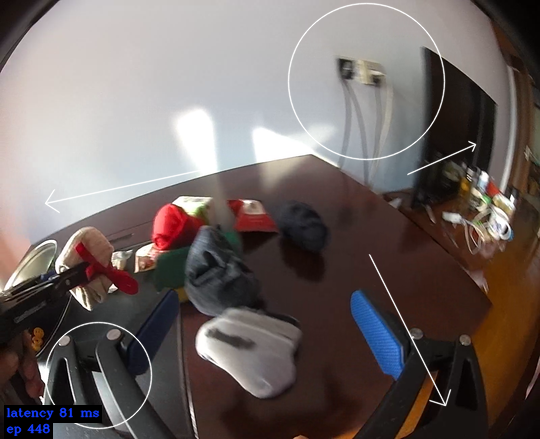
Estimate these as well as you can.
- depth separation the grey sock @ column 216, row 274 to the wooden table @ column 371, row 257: 6 cm
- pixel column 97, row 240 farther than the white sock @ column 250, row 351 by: 5 cm
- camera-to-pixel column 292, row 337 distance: 14 cm
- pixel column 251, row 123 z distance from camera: 51 cm
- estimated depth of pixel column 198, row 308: 18 cm
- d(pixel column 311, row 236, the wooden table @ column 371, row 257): 9 cm
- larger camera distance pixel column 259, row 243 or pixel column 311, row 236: Pixel column 259, row 243
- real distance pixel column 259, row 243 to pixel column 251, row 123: 38 cm
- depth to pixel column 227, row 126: 50 cm
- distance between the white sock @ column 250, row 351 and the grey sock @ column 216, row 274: 7 cm
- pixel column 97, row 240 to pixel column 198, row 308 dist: 14 cm
